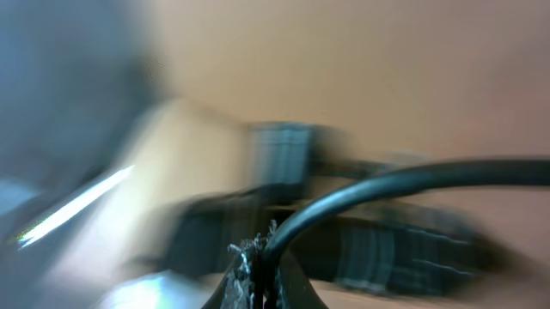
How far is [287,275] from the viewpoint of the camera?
0.221 ft

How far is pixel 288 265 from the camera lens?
72 millimetres

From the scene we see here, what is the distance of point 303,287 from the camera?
0.204 feet

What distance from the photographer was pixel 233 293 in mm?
59
